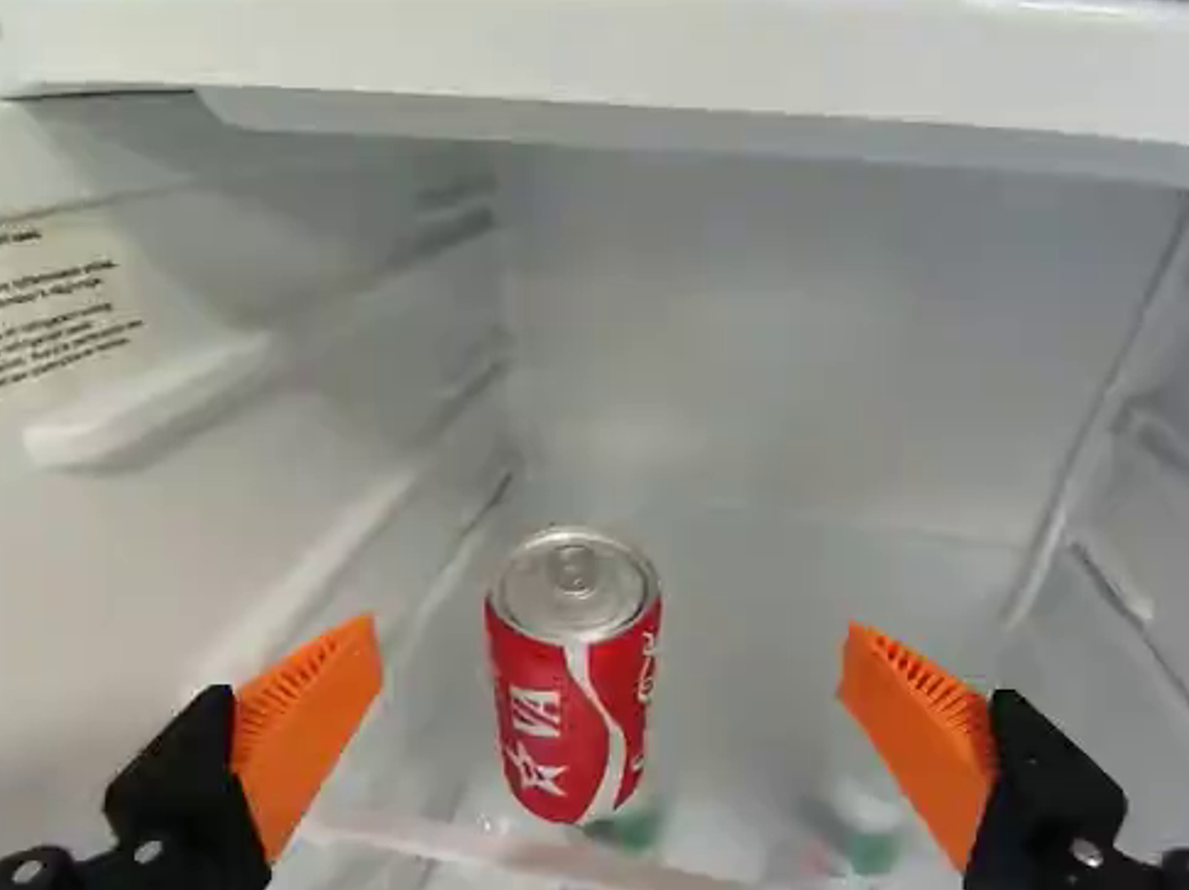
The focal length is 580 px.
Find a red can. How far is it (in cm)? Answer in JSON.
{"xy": [576, 595], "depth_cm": 18.4}
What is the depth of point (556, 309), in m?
0.377
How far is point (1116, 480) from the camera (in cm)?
34.1
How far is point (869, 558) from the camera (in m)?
0.417
